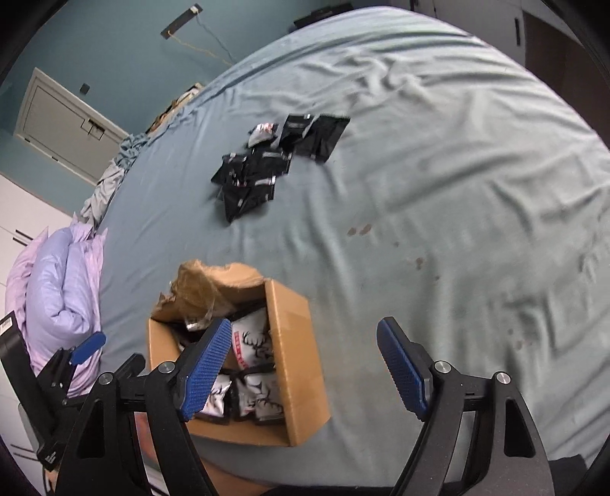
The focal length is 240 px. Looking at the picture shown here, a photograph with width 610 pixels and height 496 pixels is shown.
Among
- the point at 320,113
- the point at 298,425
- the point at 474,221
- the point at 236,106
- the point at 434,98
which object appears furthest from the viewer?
the point at 236,106

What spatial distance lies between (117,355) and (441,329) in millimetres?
638

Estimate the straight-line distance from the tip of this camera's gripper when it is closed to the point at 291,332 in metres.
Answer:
0.060

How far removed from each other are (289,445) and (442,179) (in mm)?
281

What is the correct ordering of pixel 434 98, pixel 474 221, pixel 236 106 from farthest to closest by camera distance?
pixel 236 106 > pixel 434 98 > pixel 474 221

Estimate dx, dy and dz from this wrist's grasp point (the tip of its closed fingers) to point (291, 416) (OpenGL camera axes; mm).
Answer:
(-11, -75, -11)

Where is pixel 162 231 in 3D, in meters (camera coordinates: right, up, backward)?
(-0.300, 0.058, -0.430)

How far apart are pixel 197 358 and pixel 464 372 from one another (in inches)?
7.80

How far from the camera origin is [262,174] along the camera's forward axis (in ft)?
1.043

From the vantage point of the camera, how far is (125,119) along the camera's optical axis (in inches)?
52.16

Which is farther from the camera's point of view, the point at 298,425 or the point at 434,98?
the point at 434,98

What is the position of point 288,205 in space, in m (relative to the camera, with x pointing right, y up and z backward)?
(-0.021, 0.067, -0.293)

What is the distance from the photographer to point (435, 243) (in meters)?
0.199

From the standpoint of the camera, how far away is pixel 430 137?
22.8cm

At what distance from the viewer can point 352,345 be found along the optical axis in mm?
210

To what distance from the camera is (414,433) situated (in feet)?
0.499

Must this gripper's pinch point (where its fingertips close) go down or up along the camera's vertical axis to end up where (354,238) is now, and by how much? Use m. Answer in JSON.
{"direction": "up", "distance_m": 0.058}

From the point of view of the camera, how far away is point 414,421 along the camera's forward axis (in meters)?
0.157

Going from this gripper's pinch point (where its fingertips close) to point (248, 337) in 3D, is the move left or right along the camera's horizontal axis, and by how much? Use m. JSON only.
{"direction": "left", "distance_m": 0.053}

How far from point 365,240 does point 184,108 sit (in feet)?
3.119

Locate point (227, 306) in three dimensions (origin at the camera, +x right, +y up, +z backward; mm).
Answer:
(-73, -44, -211)

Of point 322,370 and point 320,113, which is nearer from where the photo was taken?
point 322,370

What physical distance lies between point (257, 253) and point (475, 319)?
25.2cm

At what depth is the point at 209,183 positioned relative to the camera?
398 millimetres

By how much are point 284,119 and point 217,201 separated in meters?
0.184

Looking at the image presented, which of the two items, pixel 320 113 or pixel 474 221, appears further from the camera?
pixel 320 113

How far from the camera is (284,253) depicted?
27.4 centimetres
